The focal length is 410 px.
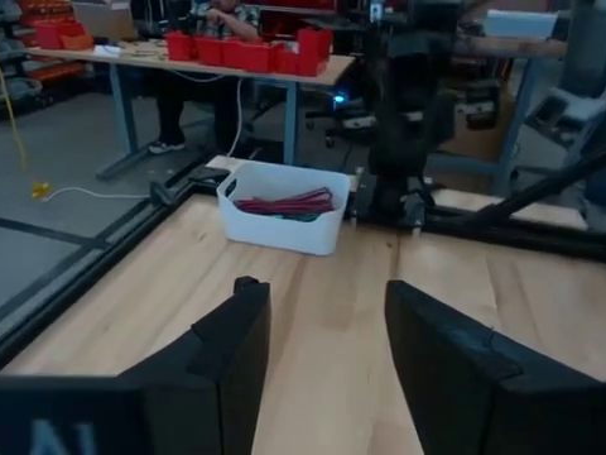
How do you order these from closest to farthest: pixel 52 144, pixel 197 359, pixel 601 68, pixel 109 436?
pixel 109 436 → pixel 197 359 → pixel 601 68 → pixel 52 144

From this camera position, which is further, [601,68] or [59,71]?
[59,71]

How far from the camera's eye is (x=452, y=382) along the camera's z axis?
2.84 inches

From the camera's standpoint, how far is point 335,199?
2.244 ft

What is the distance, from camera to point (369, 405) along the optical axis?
1.340 feet

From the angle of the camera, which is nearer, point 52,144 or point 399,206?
point 399,206

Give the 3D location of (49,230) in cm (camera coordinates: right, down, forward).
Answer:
(-135.4, 1.7, 215.4)

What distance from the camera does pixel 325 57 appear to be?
2187mm

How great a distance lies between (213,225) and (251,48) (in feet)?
5.373

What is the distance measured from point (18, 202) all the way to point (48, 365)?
7.995ft

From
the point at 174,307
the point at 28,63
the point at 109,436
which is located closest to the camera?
the point at 109,436

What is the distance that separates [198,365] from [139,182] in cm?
283.5

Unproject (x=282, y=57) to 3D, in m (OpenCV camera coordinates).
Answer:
(-0.106, -0.856, 2.063)

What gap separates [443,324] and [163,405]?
0.057 metres

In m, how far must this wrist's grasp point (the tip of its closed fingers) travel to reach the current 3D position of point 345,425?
0.327

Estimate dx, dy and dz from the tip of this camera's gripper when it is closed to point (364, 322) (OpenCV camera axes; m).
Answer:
(0.067, 0.098, 0.398)

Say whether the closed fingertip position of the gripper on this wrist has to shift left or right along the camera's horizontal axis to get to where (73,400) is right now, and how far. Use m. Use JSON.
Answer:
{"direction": "left", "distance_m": 0.029}

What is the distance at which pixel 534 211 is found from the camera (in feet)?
2.436

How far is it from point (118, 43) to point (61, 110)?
5.487 ft

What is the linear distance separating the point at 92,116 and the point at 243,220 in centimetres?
378.4

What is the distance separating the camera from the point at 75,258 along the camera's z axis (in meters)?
1.955

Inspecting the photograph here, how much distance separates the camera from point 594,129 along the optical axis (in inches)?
73.32

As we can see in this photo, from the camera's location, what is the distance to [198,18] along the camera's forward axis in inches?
102.08

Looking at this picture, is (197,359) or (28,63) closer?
(197,359)

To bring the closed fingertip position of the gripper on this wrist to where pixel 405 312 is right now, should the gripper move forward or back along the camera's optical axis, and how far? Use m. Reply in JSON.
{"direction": "back", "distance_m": 0.018}

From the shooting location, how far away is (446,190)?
812mm

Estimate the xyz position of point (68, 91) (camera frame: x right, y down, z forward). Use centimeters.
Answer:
(-242.8, -140.6, 418.6)
